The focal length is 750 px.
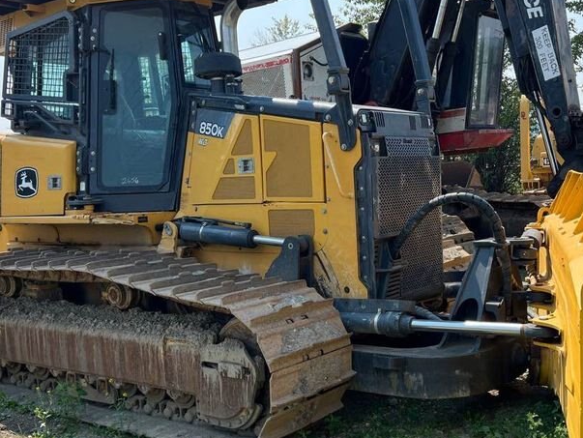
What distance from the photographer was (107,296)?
5.47 meters

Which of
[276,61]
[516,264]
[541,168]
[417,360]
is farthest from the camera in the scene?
[541,168]

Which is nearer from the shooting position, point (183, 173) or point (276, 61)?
point (183, 173)

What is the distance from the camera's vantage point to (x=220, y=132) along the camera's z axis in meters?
5.45

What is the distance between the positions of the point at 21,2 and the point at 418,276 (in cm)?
388

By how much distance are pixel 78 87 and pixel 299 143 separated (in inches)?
77.0

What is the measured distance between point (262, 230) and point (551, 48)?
3.90 metres

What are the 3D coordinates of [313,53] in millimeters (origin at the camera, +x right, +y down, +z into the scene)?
(318, -2280, 10503)

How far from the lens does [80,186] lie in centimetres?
605

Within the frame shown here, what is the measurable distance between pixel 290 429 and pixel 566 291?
1.78 meters

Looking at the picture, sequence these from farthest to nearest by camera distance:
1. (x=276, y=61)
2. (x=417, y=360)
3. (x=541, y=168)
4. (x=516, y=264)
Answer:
(x=541, y=168) → (x=276, y=61) → (x=516, y=264) → (x=417, y=360)

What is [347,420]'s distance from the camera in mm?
4873

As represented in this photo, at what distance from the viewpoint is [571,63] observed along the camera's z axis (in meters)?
7.64

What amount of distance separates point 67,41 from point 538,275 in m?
4.00

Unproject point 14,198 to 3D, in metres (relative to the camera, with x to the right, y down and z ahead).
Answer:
(-2.27, -0.16, 6.41)

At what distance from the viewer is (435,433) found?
14.8ft

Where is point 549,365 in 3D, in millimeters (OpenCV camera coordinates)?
(1544, 872, 4319)

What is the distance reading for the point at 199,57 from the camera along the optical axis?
5562 mm

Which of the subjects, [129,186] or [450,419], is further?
[129,186]

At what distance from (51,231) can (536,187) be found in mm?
9922

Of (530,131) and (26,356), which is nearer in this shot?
(26,356)

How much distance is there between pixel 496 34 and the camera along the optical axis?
10.7 meters

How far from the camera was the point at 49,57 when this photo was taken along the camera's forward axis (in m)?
6.23
